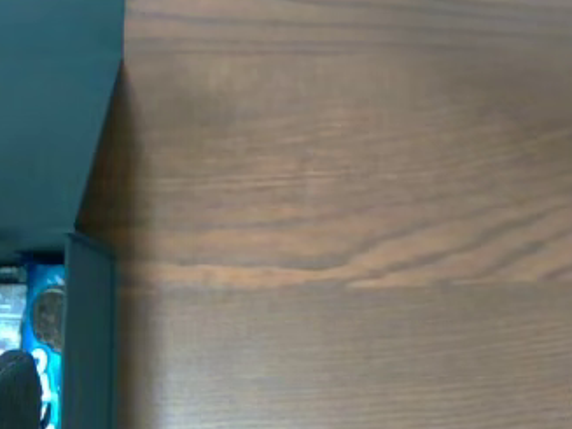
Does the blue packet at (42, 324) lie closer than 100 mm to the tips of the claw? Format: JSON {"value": false}
